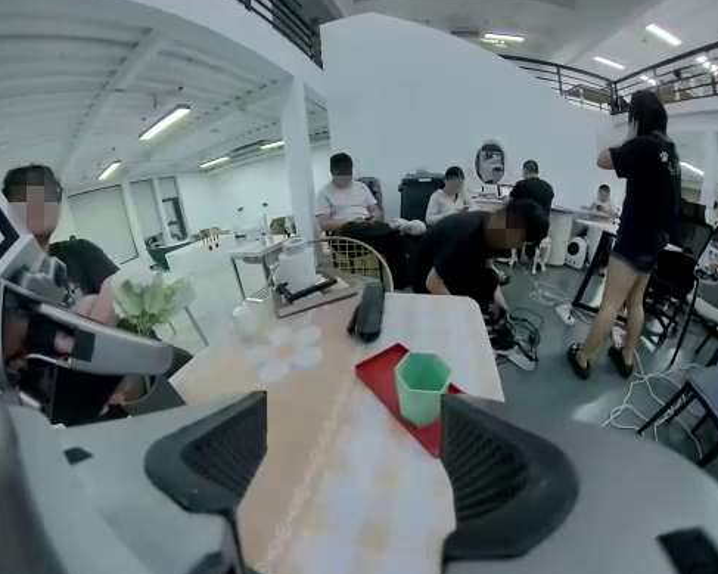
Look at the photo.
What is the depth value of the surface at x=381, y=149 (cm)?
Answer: Its depth is about 275 cm.
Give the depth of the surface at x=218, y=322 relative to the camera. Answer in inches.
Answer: About 86 in from the camera.
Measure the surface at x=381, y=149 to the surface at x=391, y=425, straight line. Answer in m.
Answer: The distance is about 3.23 m.
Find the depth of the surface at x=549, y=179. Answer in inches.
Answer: The surface at x=549, y=179 sits about 96 in away.
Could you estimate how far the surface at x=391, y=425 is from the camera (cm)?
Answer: Roughly 28 cm from the viewpoint.
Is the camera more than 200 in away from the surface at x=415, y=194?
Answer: No
